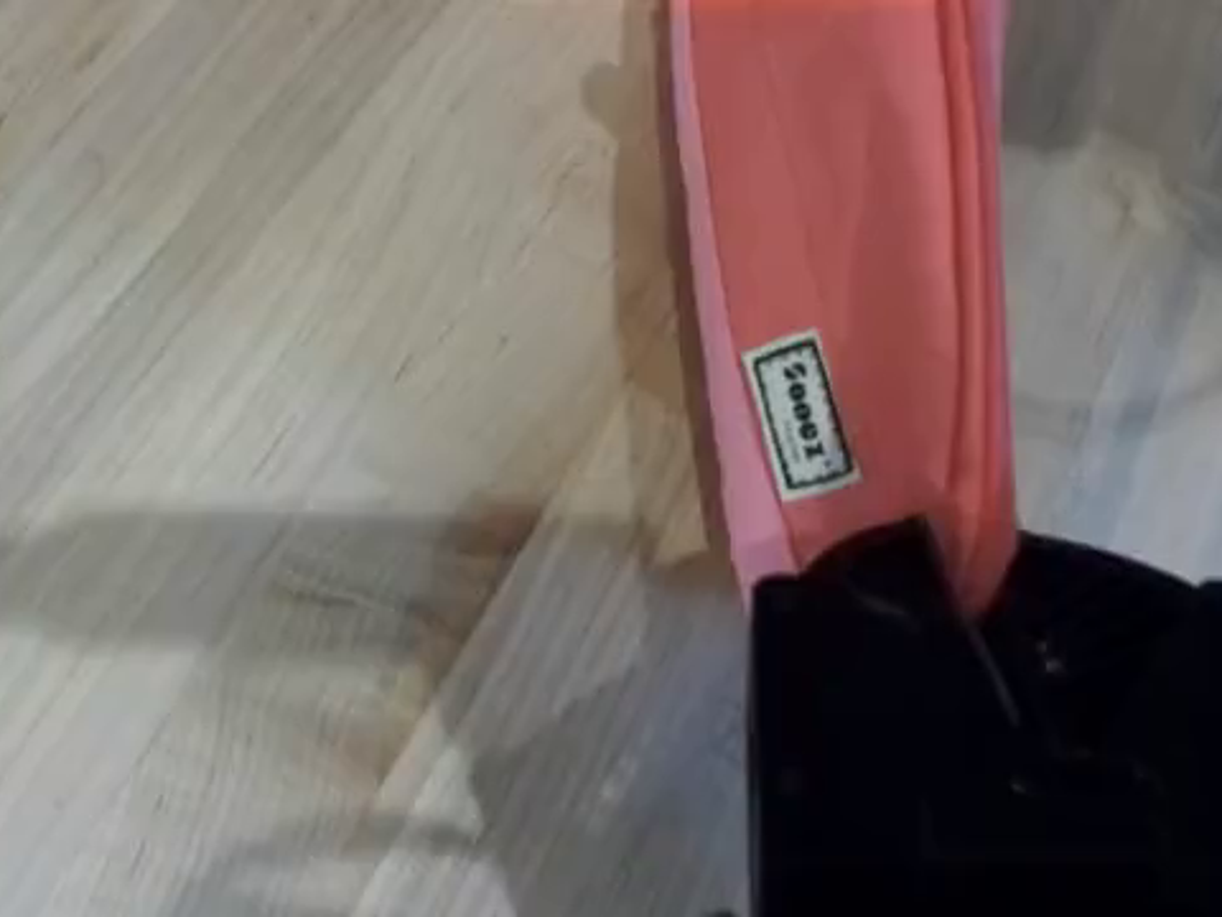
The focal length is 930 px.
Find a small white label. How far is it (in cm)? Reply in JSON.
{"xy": [795, 419], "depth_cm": 19.5}
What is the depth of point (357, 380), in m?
0.222
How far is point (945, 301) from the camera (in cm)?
17.4
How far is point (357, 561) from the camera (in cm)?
21.6
